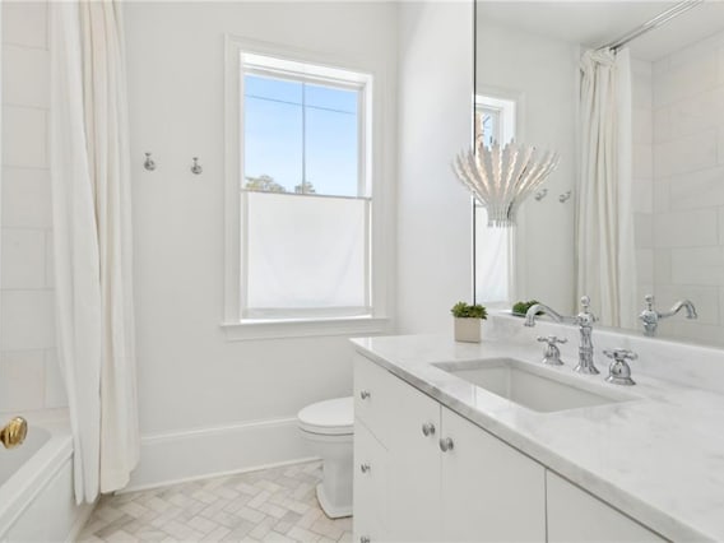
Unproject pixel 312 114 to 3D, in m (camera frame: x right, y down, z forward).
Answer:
(-0.32, -1.00, 2.51)

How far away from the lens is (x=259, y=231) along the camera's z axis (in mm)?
2327

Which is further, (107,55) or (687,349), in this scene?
(107,55)

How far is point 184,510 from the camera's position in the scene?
184 cm

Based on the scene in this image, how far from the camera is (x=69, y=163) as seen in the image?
62.5 inches

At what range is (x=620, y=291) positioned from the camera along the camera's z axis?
1206 millimetres

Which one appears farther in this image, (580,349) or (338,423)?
(338,423)

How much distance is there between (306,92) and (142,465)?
2.35m

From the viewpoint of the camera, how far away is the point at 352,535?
1.69 meters

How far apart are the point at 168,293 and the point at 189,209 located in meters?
0.47

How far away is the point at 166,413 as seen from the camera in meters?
2.09

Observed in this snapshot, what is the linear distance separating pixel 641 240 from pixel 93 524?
2.41 meters

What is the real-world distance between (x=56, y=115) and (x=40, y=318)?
945 millimetres

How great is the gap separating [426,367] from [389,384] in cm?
15

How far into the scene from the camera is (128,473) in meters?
1.75

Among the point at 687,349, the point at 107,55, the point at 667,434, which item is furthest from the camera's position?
the point at 107,55

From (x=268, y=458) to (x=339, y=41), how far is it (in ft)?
8.35

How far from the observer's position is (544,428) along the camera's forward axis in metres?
0.69

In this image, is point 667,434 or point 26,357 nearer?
point 667,434

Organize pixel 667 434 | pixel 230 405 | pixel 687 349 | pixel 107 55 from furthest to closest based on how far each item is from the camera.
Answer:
pixel 230 405
pixel 107 55
pixel 687 349
pixel 667 434

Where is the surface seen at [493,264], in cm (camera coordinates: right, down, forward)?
(56, -3, 171)

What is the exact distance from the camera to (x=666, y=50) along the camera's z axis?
1.10m

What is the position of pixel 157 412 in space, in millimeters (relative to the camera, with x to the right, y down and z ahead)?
(-1097, 755, 2068)
